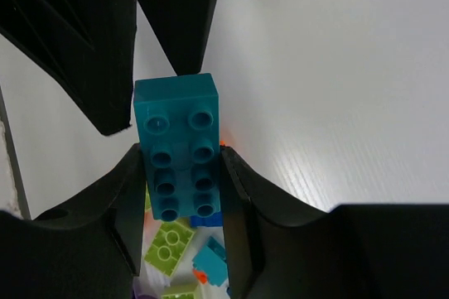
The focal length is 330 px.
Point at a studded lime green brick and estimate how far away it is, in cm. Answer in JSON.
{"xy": [171, 241], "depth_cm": 29.9}
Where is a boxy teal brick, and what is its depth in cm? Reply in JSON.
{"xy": [177, 107], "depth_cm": 11.9}
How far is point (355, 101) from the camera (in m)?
0.30
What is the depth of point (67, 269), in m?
0.05
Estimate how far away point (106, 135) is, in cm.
12.6
